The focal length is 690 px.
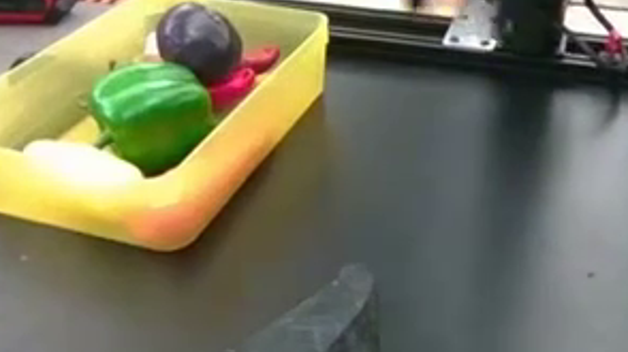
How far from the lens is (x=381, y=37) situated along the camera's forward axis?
0.68 metres

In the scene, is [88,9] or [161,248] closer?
[161,248]

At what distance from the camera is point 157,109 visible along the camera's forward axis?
51.1 cm

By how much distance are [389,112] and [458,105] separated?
60 mm

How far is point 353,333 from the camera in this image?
0.288ft

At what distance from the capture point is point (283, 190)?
20.55 inches

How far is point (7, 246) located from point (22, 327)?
8.0 centimetres

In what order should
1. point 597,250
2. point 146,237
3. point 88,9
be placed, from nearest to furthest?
point 597,250 < point 146,237 < point 88,9

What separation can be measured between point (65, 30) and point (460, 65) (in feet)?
7.92

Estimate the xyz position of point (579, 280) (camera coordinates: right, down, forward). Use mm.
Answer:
(169, 67, 418)

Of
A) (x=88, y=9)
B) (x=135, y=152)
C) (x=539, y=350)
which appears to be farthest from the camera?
(x=88, y=9)

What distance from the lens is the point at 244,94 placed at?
59.1 cm

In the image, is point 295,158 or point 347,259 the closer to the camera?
point 347,259

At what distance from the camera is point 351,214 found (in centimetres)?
49.4

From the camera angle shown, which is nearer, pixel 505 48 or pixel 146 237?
pixel 146 237

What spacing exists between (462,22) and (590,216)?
0.29m

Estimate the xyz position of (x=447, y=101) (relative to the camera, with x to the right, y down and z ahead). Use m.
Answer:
(0.119, -0.066, 0.600)

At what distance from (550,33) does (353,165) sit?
0.24 meters

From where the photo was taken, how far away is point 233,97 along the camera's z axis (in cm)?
58.3

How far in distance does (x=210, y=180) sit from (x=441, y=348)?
7.59 inches

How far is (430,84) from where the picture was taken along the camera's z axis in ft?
2.05

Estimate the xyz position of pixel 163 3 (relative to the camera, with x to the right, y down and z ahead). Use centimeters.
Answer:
(-13.3, -15.9, 67.6)

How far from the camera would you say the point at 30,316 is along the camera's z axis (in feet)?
1.48
